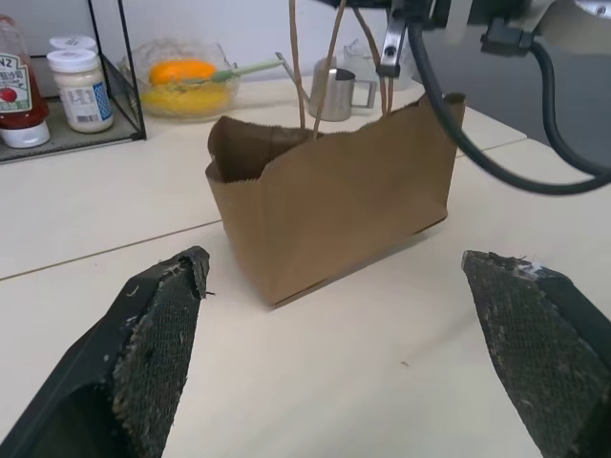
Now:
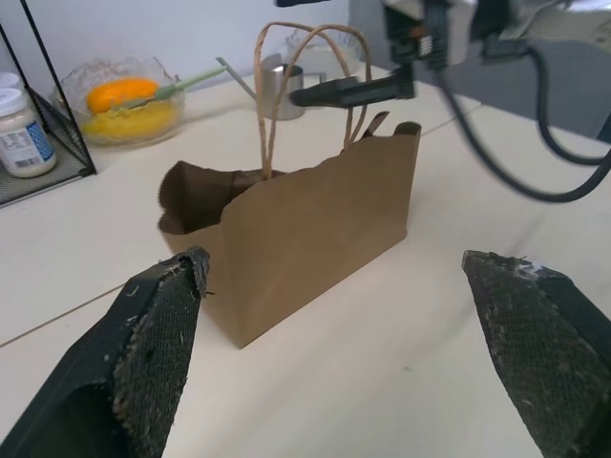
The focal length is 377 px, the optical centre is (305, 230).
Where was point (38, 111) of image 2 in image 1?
[105, 76]
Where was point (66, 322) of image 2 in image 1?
[96, 260]
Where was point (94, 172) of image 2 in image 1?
[145, 137]
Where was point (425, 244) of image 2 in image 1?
[445, 252]
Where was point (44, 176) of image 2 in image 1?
[99, 134]
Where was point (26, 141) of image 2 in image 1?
[90, 99]
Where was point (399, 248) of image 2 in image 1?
[419, 251]
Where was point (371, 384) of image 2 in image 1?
[369, 365]
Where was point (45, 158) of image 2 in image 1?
[103, 118]
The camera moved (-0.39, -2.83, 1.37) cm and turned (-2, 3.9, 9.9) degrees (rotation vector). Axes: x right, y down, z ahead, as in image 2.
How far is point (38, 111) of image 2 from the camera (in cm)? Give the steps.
Same point in image 1: (105, 76)
Lens distortion: small
With the camera's turn undone = (105, 76) rotated by (2, -3.9, -9.9) degrees = (41, 95)
Shift in y = 95 - 111 = -16 px
Pixels from centre = 95 - 230 = -135 px
Depth = (focal length * move down - pixels from centre * move ahead) / shift = (377 * (-2.83) - (-135) * 1.37) / (-16) = (-1066.91 - (-184.95)) / (-16) = -881.96 / (-16) = 55.1 cm
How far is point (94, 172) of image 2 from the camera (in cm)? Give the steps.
Same point in image 1: (145, 137)
Lens distortion: small
With the camera's turn undone = (145, 137) rotated by (2, -3.9, -9.9) degrees = (97, 152)
Shift in y = 152 - 172 = -20 px
Pixels from centre = 152 - 230 = -78 px
Depth = (focal length * move down - pixels from centre * move ahead) / shift = (377 * (-2.83) - (-78) * 1.37) / (-20) = (-1066.91 - (-106.86)) / (-20) = -960.05 / (-20) = 48.0 cm
